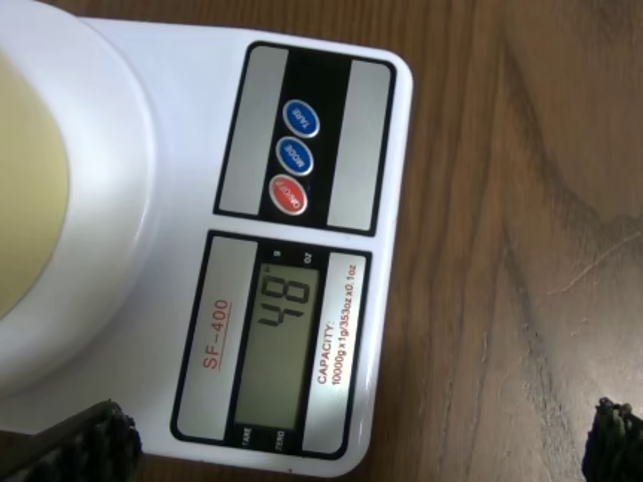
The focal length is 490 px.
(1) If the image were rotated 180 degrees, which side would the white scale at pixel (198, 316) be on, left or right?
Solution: right
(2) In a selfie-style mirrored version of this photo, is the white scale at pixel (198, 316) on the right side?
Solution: yes
